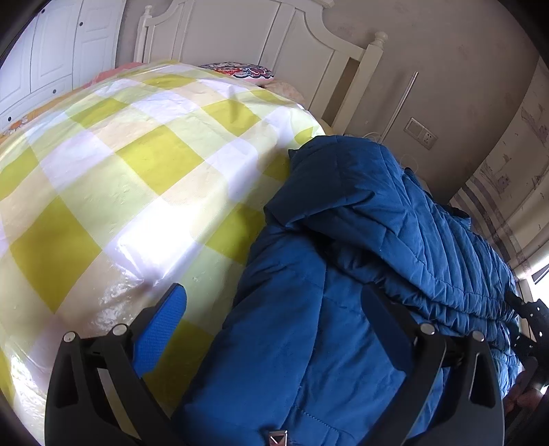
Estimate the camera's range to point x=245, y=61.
84.8 cm
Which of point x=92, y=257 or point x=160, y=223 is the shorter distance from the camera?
Point x=92, y=257
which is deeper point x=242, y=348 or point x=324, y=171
Point x=324, y=171
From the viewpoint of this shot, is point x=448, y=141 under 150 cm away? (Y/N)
Y
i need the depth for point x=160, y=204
12.9 cm
